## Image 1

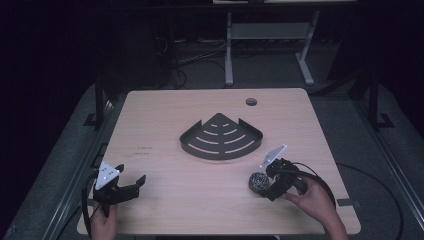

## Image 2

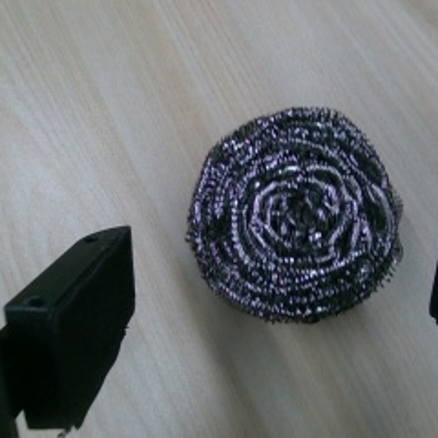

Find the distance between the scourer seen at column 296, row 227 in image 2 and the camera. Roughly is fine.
10 centimetres
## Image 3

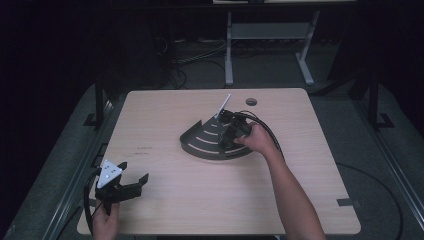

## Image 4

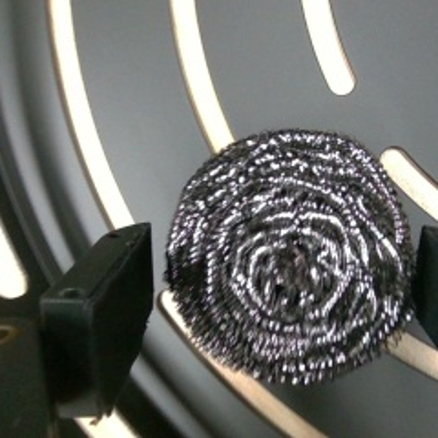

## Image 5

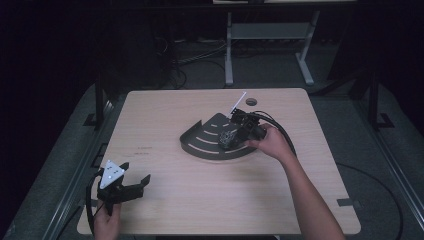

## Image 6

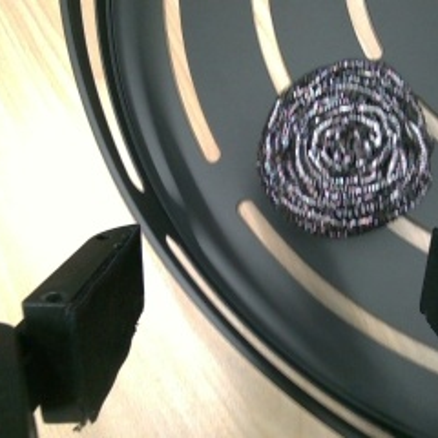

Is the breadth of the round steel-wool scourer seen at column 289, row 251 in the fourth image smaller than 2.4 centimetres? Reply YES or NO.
NO
